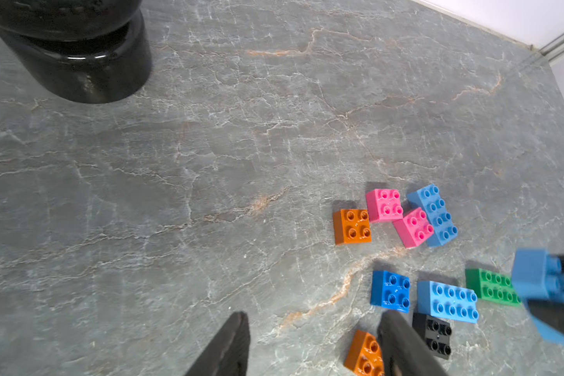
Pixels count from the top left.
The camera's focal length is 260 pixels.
Looking at the picture, what's the actual width of the orange brick seen at <349, 220>? I need it in centimetres. Tell me briefly. -> Probably around 3.7 cm.
How far should the jaws open to grab the pink brick seen at <414, 230>? I need it in centimetres. Tell me briefly. -> Looks like 3.6 cm.
